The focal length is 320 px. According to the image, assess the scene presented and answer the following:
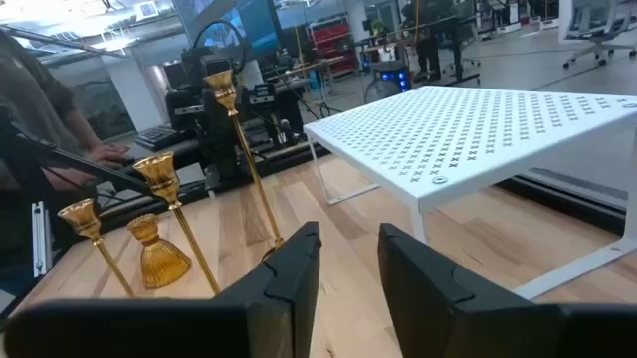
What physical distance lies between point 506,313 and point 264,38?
104.9cm

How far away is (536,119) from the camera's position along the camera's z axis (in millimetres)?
279

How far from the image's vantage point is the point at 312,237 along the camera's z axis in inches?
3.55

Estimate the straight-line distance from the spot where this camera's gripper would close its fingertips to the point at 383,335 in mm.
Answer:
210

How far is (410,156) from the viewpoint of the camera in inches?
10.95

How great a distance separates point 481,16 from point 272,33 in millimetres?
5099

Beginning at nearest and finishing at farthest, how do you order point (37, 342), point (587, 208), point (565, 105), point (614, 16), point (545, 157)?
1. point (37, 342)
2. point (545, 157)
3. point (565, 105)
4. point (587, 208)
5. point (614, 16)

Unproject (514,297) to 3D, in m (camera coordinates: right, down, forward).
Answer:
(0.037, 0.022, 0.061)

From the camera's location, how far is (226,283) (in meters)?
0.41

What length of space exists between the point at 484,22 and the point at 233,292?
5.92m

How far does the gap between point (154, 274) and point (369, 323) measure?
1.019 ft

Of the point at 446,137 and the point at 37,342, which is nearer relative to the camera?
the point at 37,342

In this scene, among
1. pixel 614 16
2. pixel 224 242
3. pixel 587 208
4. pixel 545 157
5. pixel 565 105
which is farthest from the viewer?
pixel 614 16

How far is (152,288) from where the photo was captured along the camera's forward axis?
0.44m

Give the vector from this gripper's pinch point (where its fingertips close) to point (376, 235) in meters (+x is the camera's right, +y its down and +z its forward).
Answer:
(0.066, 0.054, 0.318)

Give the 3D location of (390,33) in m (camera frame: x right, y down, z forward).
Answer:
(0.933, -1.924, 4.195)

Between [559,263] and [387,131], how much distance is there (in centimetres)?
21.3

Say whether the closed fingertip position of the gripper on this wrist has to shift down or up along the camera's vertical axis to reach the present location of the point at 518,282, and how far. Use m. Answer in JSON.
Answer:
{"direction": "down", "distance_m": 0.076}

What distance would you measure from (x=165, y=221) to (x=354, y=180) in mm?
395

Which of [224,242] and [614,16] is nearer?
[224,242]

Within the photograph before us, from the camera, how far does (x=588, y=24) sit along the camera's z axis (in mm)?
3874

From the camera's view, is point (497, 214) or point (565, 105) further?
point (497, 214)

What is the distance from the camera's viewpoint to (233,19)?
1052 millimetres

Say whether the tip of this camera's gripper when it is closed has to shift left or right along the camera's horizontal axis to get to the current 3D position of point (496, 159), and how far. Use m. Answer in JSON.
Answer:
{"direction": "right", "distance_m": 0.118}

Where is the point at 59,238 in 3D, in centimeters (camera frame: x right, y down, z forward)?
(-53.2, 11.8, 65.4)

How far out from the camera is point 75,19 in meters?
3.93

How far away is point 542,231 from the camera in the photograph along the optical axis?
0.36 m
